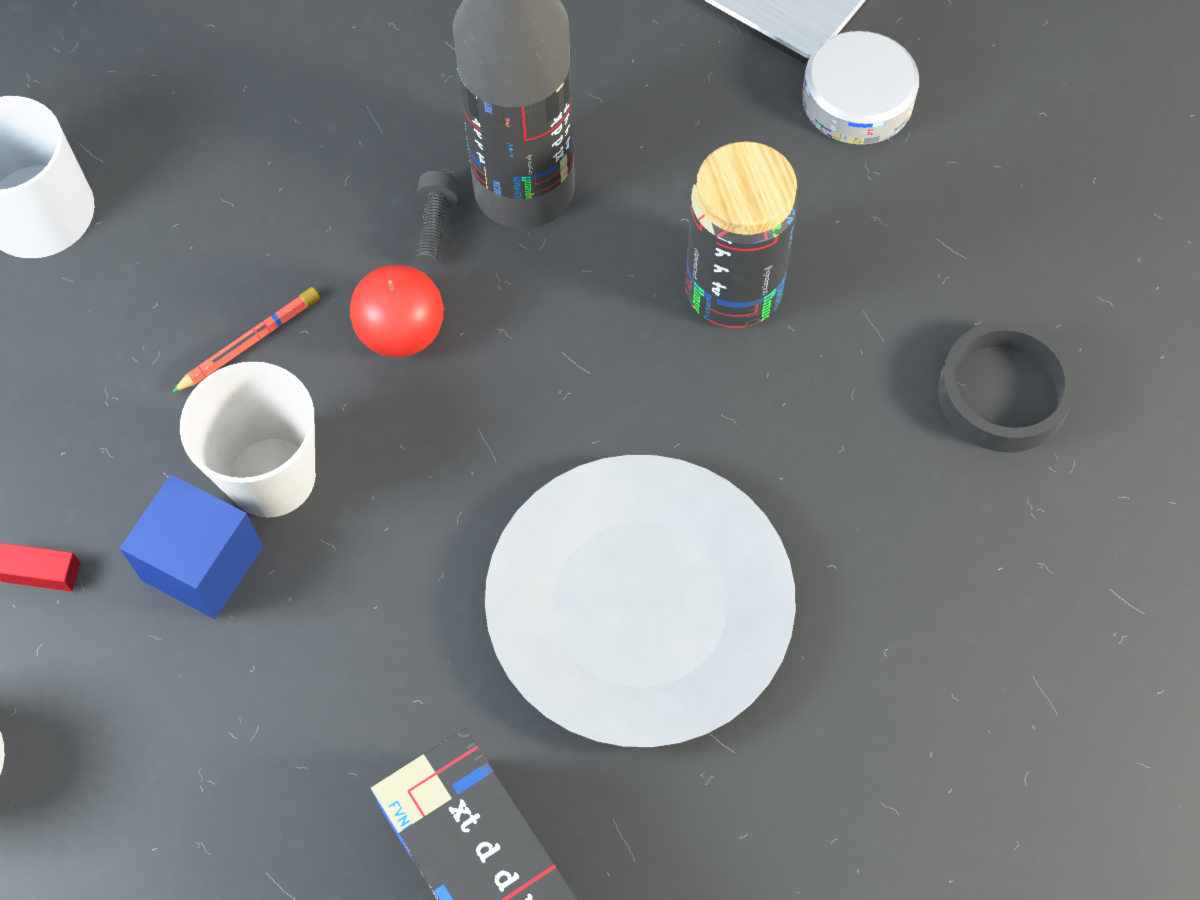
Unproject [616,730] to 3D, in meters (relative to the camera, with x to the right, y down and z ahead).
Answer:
(0.011, 0.179, 1.115)

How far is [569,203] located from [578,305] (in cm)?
8.7

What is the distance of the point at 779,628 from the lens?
114.2 centimetres

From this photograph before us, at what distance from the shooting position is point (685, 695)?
1.131 meters

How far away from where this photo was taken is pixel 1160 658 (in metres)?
1.149

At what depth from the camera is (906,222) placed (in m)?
1.293

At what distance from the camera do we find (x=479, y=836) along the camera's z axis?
1029 millimetres

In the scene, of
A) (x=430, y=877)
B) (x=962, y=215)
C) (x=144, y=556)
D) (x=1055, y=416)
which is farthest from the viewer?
(x=962, y=215)

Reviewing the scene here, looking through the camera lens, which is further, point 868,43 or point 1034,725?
point 868,43

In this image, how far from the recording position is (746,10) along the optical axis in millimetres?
1362

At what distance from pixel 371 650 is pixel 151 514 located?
168 mm

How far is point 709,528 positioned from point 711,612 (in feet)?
0.192

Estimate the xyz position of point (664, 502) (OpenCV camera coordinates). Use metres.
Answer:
(0.044, 0.036, 1.189)

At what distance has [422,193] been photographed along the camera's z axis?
1285mm

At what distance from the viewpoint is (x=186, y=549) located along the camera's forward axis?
112.3 cm

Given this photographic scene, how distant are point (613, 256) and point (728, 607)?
11.22 inches

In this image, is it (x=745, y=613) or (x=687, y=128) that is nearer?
(x=745, y=613)
